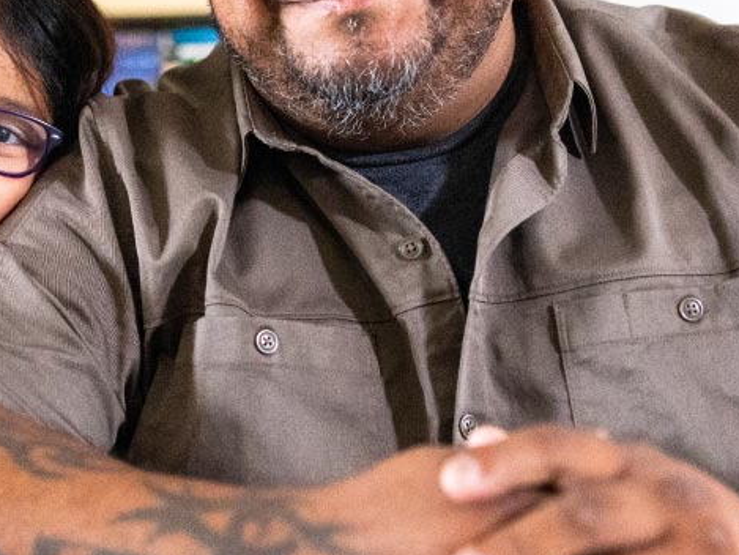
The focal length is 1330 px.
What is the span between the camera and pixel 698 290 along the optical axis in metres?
1.15

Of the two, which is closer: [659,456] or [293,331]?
[659,456]

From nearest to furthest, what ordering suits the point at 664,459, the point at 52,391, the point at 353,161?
the point at 664,459
the point at 52,391
the point at 353,161

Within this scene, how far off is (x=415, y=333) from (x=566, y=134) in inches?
9.4

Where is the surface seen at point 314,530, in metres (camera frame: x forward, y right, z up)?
(0.74, -0.03, -0.14)

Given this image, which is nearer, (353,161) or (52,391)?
(52,391)

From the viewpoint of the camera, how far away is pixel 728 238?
1.16 metres

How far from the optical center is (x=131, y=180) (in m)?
1.18

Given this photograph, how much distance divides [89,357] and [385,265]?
0.88 feet

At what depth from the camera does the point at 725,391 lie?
114 cm

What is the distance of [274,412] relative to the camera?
3.69 ft

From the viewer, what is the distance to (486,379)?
3.70 feet

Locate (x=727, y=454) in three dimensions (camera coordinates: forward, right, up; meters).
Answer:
(1.13, 0.29, -0.14)

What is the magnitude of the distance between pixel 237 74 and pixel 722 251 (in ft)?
1.56

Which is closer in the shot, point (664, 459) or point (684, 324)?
point (664, 459)

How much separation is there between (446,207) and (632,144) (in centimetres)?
18

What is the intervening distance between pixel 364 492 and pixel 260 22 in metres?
0.61

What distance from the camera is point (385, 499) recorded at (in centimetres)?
74

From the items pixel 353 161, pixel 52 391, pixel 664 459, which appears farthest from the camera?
pixel 353 161

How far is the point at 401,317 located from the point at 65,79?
0.50 meters

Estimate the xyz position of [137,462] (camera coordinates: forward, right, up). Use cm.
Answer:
(114, -20, -16)

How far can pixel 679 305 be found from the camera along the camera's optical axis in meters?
1.15

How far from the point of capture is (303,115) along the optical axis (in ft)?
4.10
